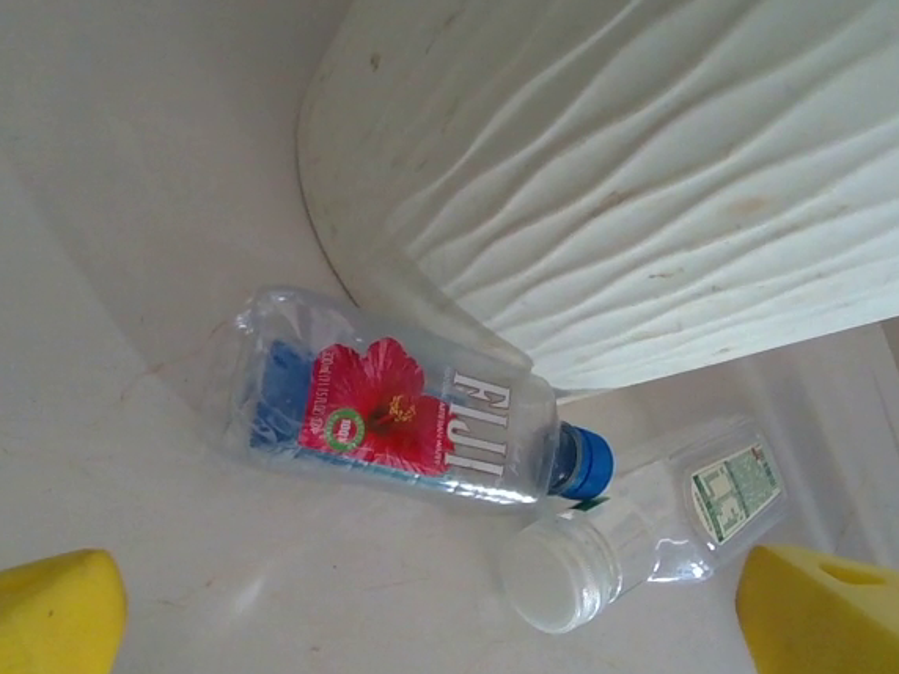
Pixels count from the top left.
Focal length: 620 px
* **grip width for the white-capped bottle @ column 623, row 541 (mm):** 48
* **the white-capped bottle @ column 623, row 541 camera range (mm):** 248
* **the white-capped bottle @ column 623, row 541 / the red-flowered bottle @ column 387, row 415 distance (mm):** 122
